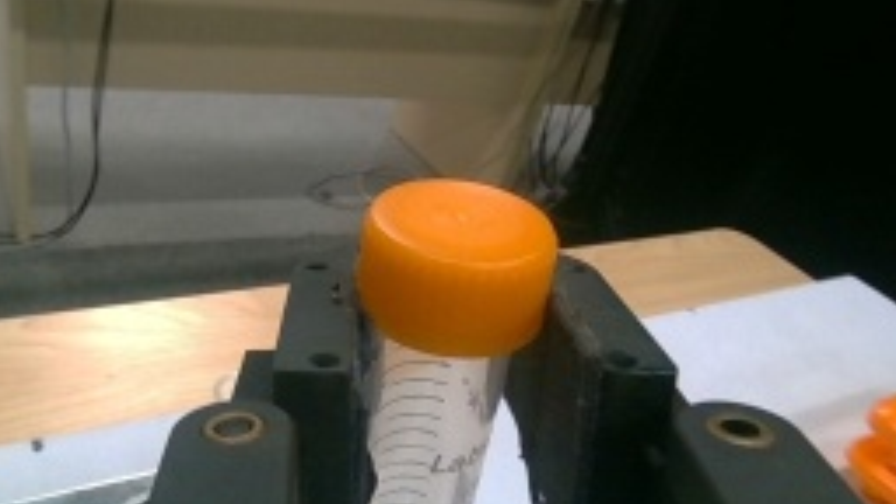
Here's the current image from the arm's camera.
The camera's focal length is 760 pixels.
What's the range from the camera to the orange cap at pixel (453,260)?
8.7 cm

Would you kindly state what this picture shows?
The picture shows a capped tube with printed graduation marks held between the jaws of a dark gripper above a table.

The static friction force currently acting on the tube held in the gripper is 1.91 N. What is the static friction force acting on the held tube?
The static friction force acting on the held tube is 1.91 N.

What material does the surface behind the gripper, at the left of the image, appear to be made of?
Light-coloured wood or wood laminate.

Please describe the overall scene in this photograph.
A dark gripper holds a clear, graduated tube with an orange screw cap between its two jaws. Behind it is a light wooden surface partly covered by something white, with more orange objects at the right edge. In the background there are loose cables, a pale wall area and a large black area at the upper right.

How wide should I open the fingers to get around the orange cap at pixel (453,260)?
2.4 cm

